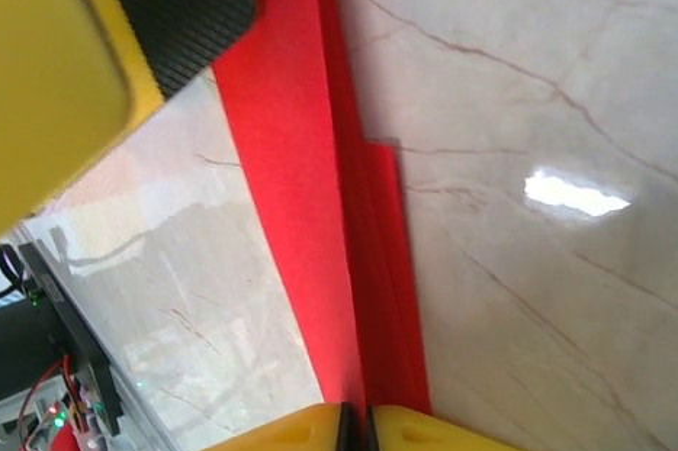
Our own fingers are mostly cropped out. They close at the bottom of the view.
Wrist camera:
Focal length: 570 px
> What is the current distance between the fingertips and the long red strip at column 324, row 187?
About 1.6 inches from the long red strip at column 324, row 187.
